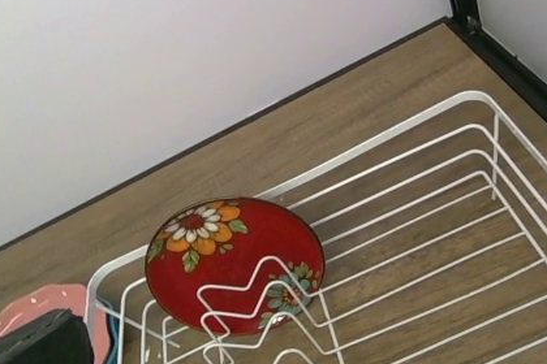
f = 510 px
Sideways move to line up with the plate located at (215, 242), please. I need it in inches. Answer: left by 3.7
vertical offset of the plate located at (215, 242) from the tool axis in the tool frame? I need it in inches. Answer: down by 7.5
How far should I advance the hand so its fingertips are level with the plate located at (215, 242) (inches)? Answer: 12.1
